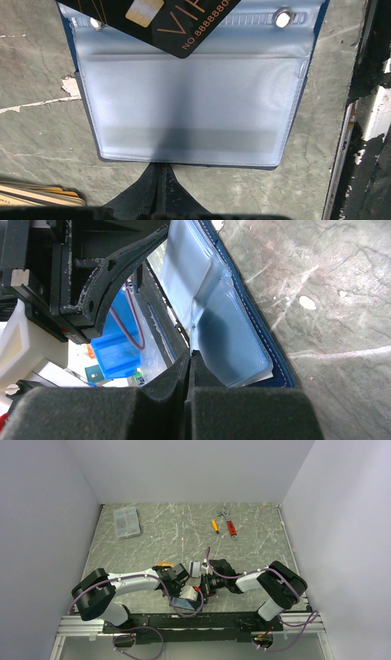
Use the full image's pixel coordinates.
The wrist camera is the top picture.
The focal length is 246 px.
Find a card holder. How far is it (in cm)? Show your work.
Pixel: (186, 108)
Edges: (82, 84), (303, 84)
Apparent size = 303 - 82 = 221 px
Physical size ≈ 9.7 cm
Distance = focal length × physical size / apparent size = 246 × 9.7 / 221 = 10.8 cm
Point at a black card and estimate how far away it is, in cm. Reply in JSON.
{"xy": [153, 17], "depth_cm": 8.9}
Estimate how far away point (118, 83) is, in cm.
10.9
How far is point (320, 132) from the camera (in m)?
0.124
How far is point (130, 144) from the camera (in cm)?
12.6
